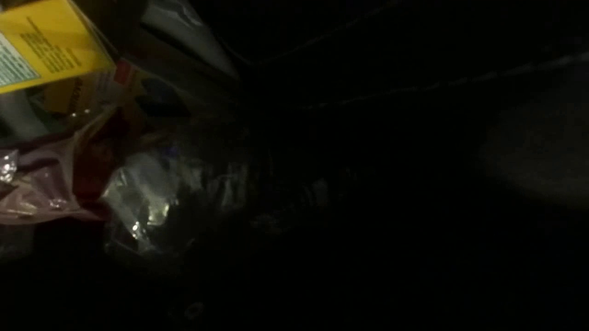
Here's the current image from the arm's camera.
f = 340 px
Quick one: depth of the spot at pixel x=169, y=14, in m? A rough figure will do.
Around 0.17 m.
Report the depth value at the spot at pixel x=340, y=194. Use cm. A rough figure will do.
Around 15 cm.
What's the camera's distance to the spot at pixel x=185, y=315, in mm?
Around 82 mm.
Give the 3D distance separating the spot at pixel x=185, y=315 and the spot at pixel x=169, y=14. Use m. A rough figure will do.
Around 0.14 m.
